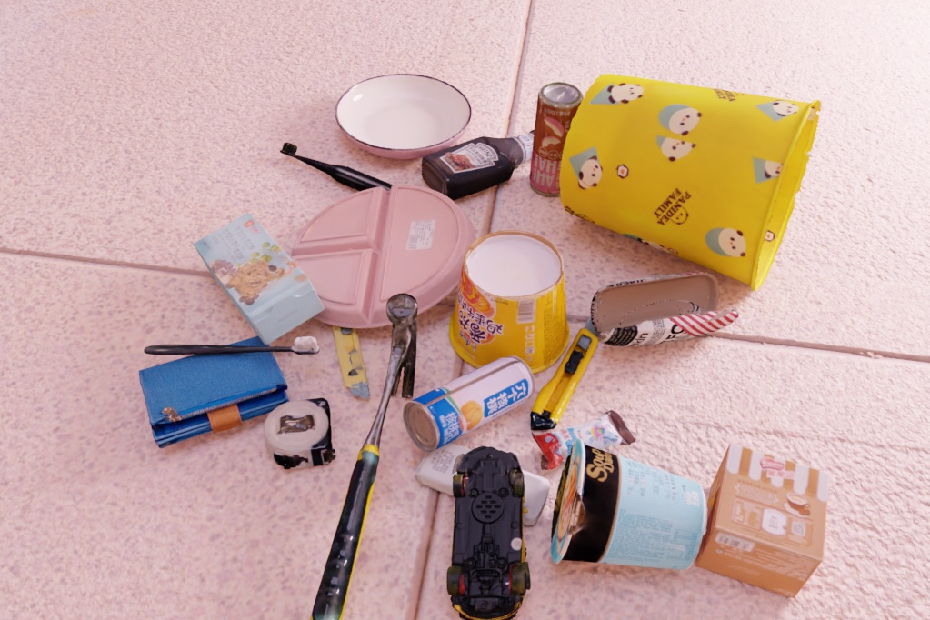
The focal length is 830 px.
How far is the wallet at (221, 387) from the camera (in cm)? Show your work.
Edges: (147, 413), (280, 369)
True size ≈ 14.2 cm
Size in pixels = √((280 − 147)² + (413 − 369)²) = 140 px
Distance from the camera = focal length × true size ÷ size in pixels = 830 × 14.2 ÷ 140 = 84.2 cm
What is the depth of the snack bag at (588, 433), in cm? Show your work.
Edges: (541, 464), (634, 437)
True size ≈ 9.8 cm
Size in pixels = √((634 − 541)² + (464 − 437)²) = 97 px
Distance from the camera = focal length × true size ÷ size in pixels = 830 × 9.8 ÷ 97 = 83.9 cm
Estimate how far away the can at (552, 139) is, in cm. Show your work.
Edges: (563, 82), (537, 193)
True size ≈ 14.9 cm
Size in pixels = √((563 − 537)² + (193 − 82)²) = 114 px
Distance from the camera = focal length × true size ÷ size in pixels = 830 × 14.9 ÷ 114 = 108.5 cm
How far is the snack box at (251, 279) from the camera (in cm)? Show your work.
Edges: (221, 227), (297, 326)
True size ≈ 13.9 cm
Size in pixels = √((297 − 221)² + (326 − 227)²) = 125 px
Distance from the camera = focal length × true size ÷ size in pixels = 830 × 13.9 ÷ 125 = 92.3 cm
